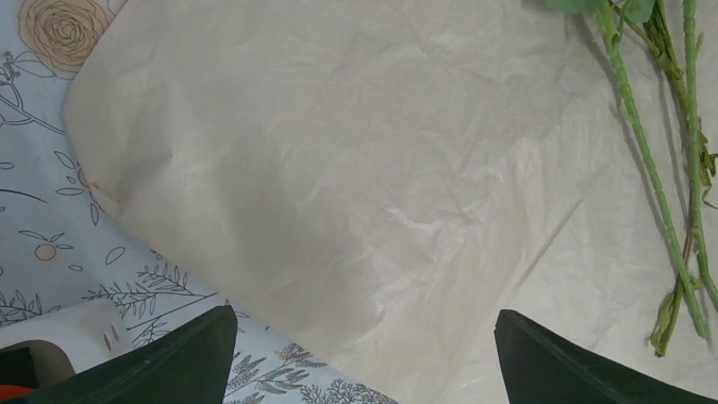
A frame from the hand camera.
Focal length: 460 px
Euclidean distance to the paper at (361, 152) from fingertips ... 11.0 cm
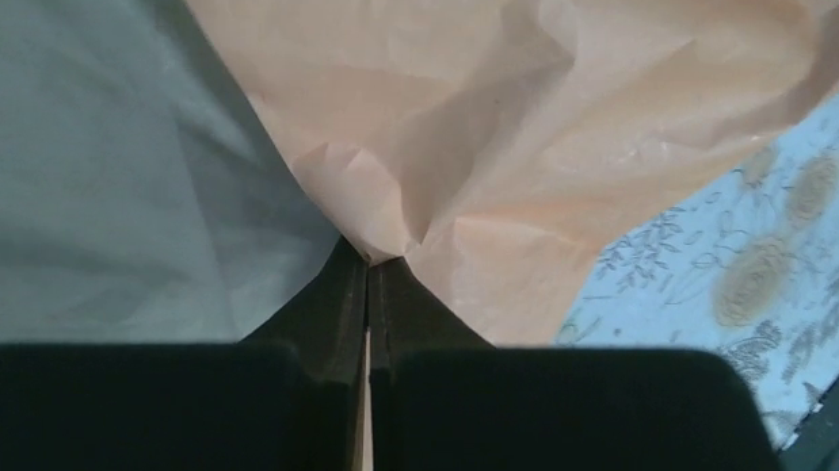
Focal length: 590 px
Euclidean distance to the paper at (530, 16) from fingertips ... 6.5 cm
